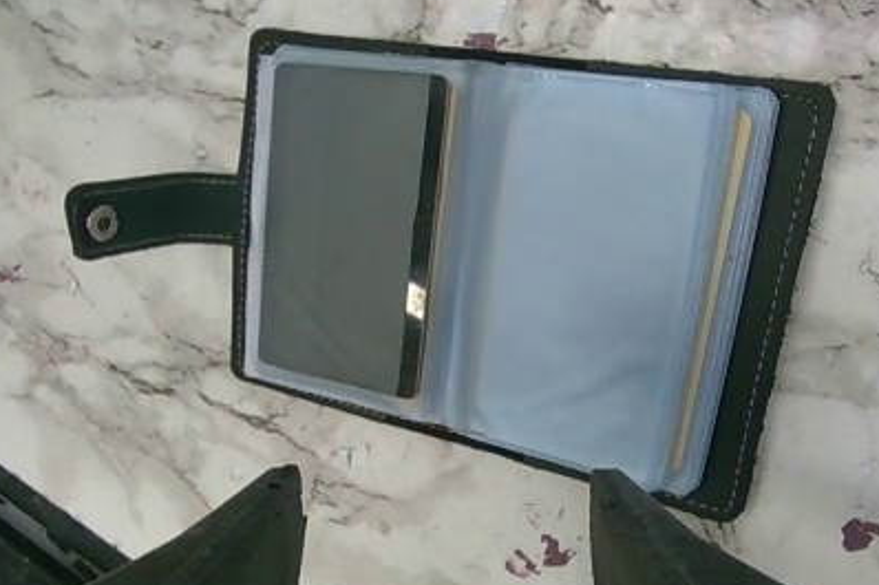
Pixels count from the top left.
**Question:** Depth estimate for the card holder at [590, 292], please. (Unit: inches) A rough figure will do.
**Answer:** 8 inches

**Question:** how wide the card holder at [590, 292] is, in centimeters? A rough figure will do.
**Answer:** 10 centimeters

